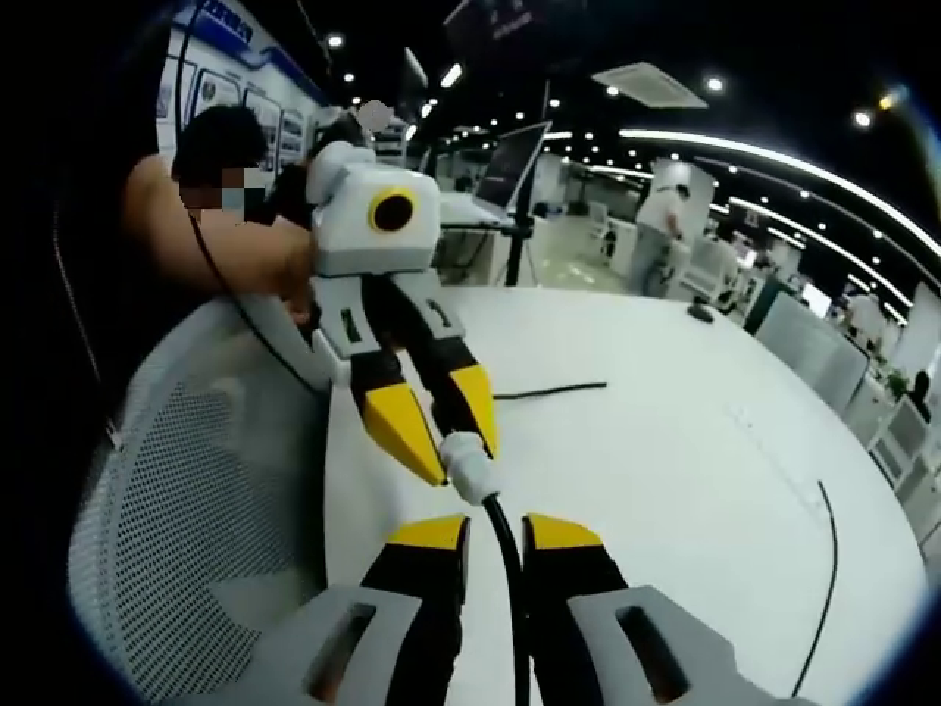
[request] Could a parallel gripper set to 0.031 m close around the gland at pixel x=463, y=464?
[reply] Yes.
